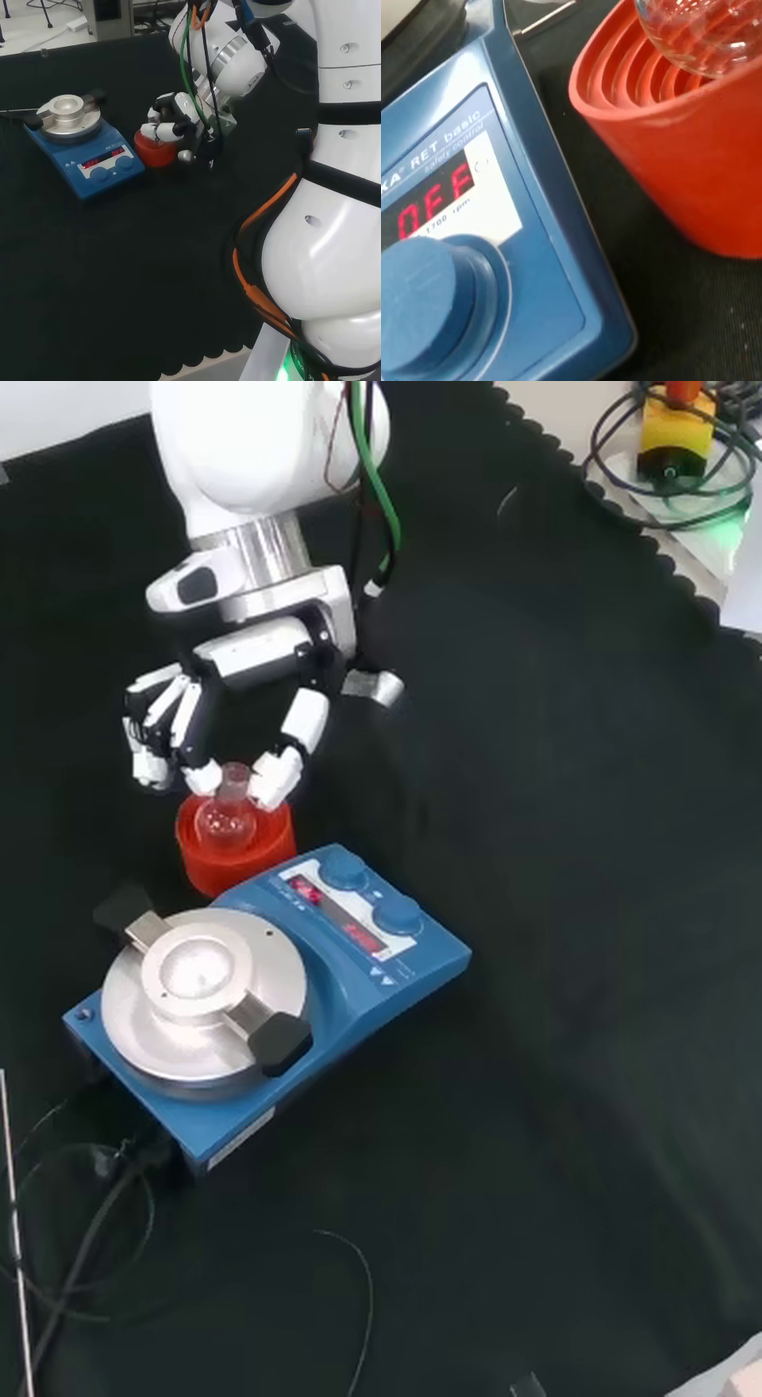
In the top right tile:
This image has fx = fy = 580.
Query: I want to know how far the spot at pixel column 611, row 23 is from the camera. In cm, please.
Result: It's 18 cm away.
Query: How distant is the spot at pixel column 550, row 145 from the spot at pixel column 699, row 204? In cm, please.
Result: I get 6 cm.
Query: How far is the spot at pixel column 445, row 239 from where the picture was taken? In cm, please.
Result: The camera is 16 cm from the spot at pixel column 445, row 239.
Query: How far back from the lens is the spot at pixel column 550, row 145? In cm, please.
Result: Estimated at 18 cm.
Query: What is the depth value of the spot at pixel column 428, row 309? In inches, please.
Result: Around 5 in.
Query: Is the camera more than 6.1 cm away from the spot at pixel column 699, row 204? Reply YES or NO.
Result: YES.
